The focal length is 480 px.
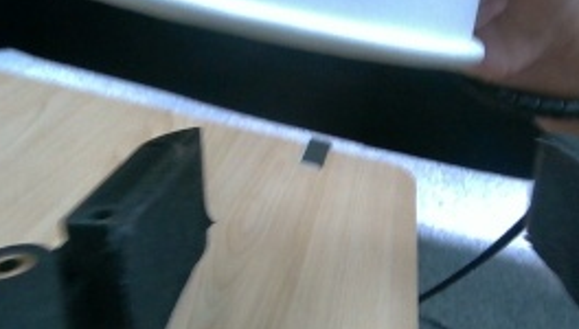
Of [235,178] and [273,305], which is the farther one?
[235,178]

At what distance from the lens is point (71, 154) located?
398mm

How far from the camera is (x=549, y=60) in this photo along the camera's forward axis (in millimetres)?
231

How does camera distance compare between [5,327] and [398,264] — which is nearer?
[5,327]

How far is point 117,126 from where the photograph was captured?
44.2 centimetres

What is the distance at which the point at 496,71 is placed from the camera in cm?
23.2

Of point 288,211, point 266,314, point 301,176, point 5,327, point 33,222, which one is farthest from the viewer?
point 301,176

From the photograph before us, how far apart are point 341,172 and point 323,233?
0.088m

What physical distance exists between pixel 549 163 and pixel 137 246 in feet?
0.254

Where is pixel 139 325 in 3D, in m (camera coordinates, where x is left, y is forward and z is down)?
(0.023, 0.077, 0.025)

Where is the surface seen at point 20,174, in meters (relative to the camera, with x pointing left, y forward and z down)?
(0.200, 0.369, 0.007)

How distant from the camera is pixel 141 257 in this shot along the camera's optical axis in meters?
0.076

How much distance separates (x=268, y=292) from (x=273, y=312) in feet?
0.050

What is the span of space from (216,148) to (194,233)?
34.0 cm

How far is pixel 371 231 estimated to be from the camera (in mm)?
363

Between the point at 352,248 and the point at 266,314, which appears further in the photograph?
the point at 352,248

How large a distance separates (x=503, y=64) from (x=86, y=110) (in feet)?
1.229

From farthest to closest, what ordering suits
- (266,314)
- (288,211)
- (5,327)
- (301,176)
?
(301,176), (288,211), (266,314), (5,327)

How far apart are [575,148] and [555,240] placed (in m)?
0.018

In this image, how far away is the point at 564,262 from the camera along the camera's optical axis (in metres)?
0.087

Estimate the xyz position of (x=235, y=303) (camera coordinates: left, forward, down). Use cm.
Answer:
(3.2, 29.3, 8.4)

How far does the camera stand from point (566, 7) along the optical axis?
0.210 metres

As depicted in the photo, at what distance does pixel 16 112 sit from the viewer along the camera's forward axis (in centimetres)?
43.9
